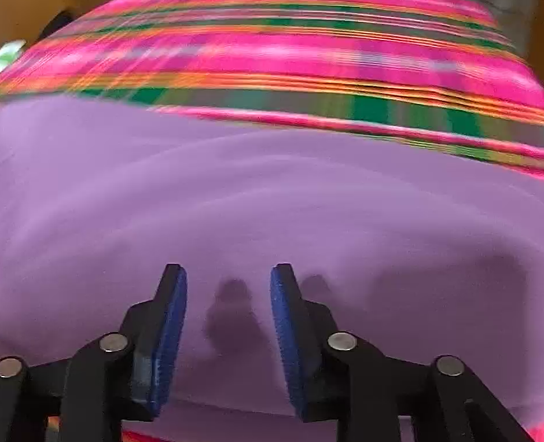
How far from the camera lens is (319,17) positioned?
1.360ft

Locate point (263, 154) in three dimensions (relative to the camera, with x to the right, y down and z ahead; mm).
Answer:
(-4, -36, 194)

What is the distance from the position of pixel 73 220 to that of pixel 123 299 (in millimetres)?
62

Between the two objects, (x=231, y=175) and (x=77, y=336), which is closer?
(x=77, y=336)

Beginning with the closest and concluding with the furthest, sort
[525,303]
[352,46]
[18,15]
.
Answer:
[525,303] < [352,46] < [18,15]

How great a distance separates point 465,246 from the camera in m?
0.147

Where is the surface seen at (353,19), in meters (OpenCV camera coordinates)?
(0.113, -0.258, 0.407)

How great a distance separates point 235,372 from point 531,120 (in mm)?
307

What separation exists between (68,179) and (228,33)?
28.8cm

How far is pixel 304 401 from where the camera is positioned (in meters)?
0.070

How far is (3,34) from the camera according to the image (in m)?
1.082

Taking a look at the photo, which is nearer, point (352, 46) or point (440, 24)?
point (352, 46)

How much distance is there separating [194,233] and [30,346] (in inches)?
4.11

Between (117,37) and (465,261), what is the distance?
0.502 metres

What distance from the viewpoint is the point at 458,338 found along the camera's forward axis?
0.129 metres

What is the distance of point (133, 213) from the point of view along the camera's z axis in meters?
0.181

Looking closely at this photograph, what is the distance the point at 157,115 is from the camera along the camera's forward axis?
236mm

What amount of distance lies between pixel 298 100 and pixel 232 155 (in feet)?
0.366

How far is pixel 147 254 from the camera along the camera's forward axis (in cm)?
16.7

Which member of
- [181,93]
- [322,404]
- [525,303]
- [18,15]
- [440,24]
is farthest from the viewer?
[18,15]

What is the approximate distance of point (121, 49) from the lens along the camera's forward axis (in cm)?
39.5

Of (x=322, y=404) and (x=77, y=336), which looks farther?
(x=77, y=336)

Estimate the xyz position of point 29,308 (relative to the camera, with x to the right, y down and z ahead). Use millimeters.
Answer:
(-123, 50, 151)
